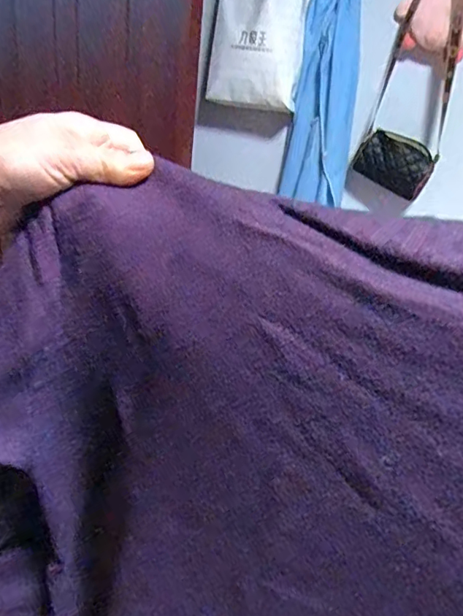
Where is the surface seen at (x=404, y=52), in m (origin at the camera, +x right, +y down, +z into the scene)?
(0.480, -0.711, 1.439)

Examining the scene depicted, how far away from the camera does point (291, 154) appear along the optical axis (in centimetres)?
160.7

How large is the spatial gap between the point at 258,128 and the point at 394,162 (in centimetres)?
41.9

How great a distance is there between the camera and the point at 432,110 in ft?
4.916

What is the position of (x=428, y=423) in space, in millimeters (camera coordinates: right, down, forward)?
(98, 58, 262)

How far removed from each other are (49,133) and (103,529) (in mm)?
309

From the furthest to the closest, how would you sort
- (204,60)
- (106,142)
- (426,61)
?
(204,60) → (426,61) → (106,142)

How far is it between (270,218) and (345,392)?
0.101 metres

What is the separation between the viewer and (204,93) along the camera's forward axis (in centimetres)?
158.9

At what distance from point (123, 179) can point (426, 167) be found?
139.2cm

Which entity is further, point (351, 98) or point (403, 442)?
point (351, 98)

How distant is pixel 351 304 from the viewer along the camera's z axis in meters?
0.262

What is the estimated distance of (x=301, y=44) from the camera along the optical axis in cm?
146.3

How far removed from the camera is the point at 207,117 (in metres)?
1.576

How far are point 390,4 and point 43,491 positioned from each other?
155.2 centimetres

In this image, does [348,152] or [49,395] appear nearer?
[49,395]

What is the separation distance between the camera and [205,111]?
1581 mm

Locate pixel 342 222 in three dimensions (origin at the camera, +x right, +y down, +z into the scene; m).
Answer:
(0.058, -0.045, 0.274)

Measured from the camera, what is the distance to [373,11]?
56.67 inches

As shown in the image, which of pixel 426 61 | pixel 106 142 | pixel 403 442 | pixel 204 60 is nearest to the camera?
pixel 403 442

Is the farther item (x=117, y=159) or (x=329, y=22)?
(x=329, y=22)

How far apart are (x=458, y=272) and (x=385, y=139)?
1.388 meters

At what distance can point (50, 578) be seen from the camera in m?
0.442
